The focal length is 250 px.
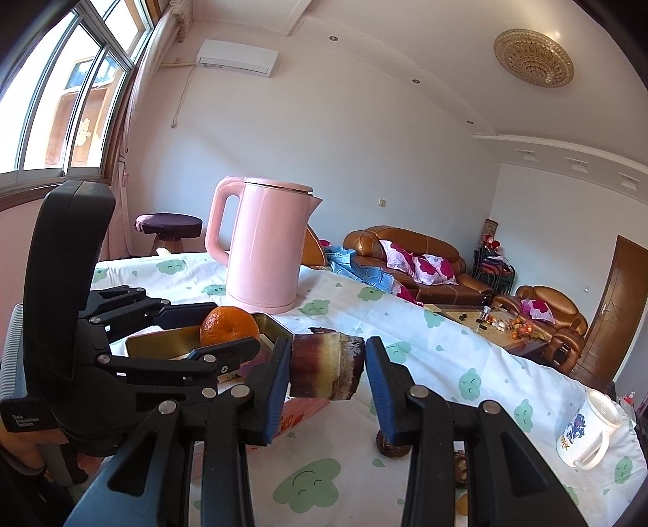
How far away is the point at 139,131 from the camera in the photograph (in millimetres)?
1574

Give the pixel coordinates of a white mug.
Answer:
(587, 434)

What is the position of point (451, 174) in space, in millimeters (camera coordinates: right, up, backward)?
(1876, 1586, -3179)

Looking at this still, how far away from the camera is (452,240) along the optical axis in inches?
141.25

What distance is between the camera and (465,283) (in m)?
3.046

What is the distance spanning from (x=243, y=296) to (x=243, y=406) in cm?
36.8

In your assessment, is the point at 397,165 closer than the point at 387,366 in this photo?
No

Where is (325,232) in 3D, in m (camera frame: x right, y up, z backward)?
(-0.018, 0.524, -2.760)

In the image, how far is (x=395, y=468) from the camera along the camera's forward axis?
18.4 cm

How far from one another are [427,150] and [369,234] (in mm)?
1583

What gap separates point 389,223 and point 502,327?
6.335ft

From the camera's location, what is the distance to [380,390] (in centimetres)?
8.8

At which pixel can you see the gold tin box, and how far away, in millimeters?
[161,343], 230 millimeters

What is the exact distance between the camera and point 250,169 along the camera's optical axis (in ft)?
7.263

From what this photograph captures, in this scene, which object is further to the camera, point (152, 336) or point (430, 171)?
point (430, 171)

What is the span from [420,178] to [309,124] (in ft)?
5.424

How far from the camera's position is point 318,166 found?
8.089ft

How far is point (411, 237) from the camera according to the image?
116.90 inches

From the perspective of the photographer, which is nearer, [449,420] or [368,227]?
[449,420]
